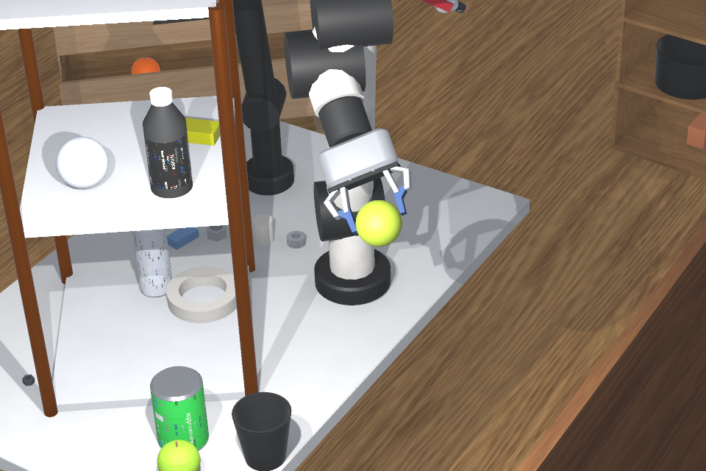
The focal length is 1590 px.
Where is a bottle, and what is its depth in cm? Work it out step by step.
Pixel: (167, 146)
Opposite edges: (160, 87), (173, 197)
Size in pixels = sqrt((173 - 160)^2 + (197 - 87)^2) = 111 px
True size ≈ 15.9 cm
Depth = focal length * true size / size in pixels = 1590 * 15.9 / 111 = 227.8 cm
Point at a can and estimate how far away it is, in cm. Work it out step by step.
Pixel: (179, 406)
Opposite edges: (174, 366), (182, 439)
Size in pixels = sqrt((182 - 174)^2 + (439 - 366)^2) = 73 px
True size ≈ 10.4 cm
Depth = focal length * true size / size in pixels = 1590 * 10.4 / 73 = 226.5 cm
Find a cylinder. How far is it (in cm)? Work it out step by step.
Pixel: (263, 229)
Opposite edges: (262, 214), (264, 245)
Size in pixels = sqrt((264 - 262)^2 + (245 - 214)^2) = 31 px
True size ≈ 5.2 cm
Depth = focal length * true size / size in pixels = 1590 * 5.2 / 31 = 266.7 cm
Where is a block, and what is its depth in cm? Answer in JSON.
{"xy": [202, 131], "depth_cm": 230.7}
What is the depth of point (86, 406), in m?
2.351
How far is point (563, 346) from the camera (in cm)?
337.8
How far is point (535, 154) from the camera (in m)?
3.978
